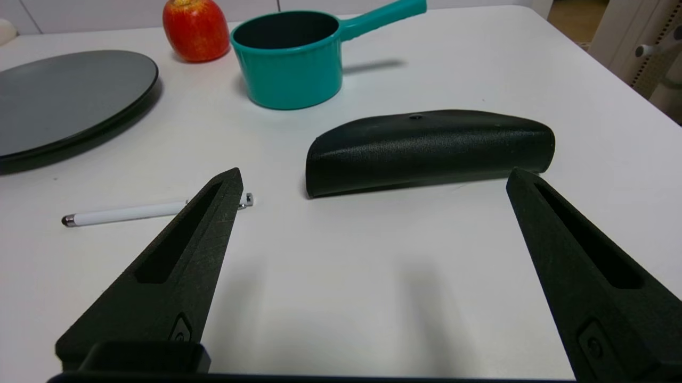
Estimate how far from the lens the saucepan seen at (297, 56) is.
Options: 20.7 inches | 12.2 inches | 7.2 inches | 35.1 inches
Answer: 12.2 inches
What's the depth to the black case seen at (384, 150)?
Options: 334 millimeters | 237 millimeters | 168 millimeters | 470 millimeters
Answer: 237 millimeters
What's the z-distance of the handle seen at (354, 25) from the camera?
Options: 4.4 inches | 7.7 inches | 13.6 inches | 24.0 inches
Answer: 13.6 inches
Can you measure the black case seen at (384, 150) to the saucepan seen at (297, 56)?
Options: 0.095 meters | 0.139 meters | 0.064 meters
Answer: 0.139 meters
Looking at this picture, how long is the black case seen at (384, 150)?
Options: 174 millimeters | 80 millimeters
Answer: 174 millimeters
